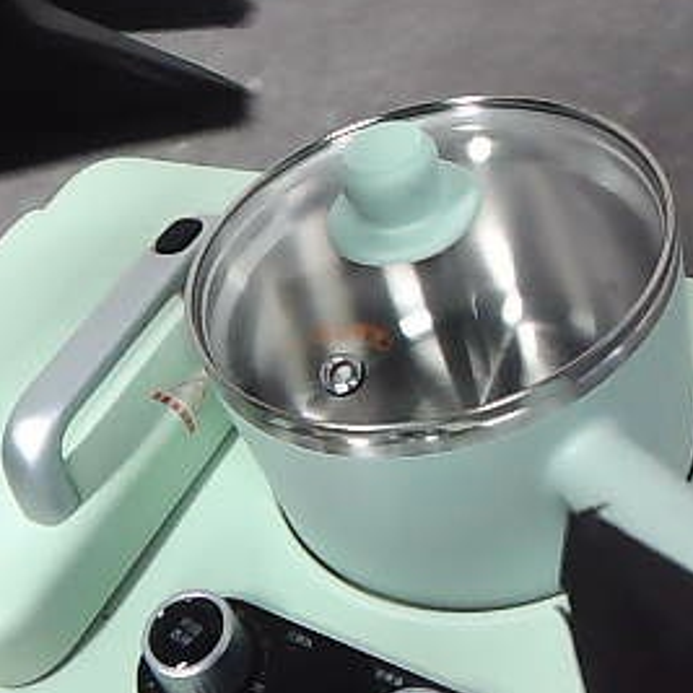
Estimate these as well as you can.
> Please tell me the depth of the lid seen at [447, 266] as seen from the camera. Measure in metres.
0.372
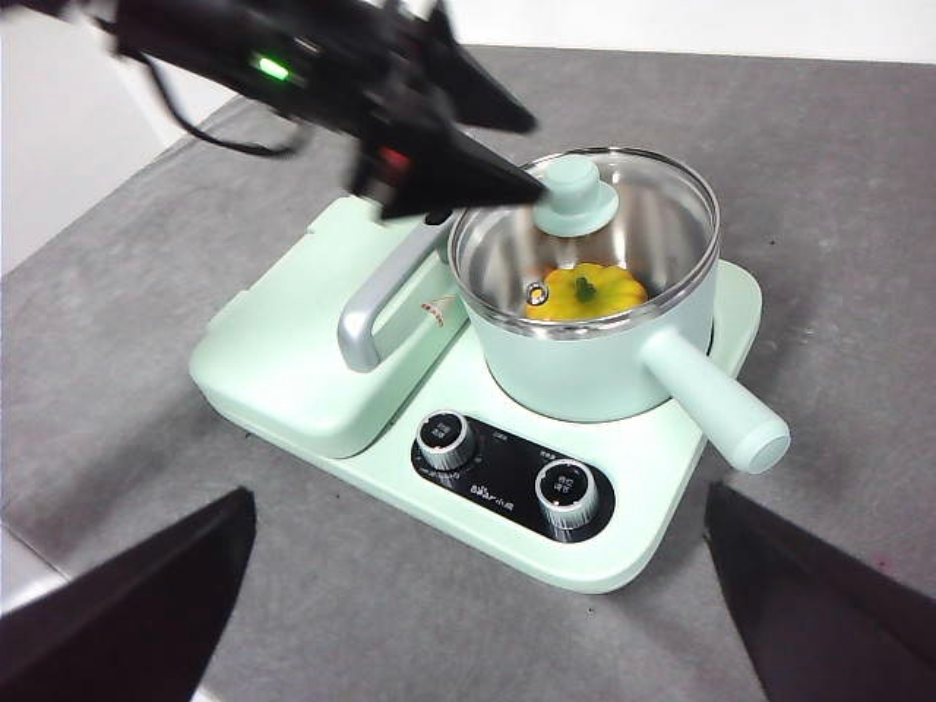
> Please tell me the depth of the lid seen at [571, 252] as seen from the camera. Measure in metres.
0.422
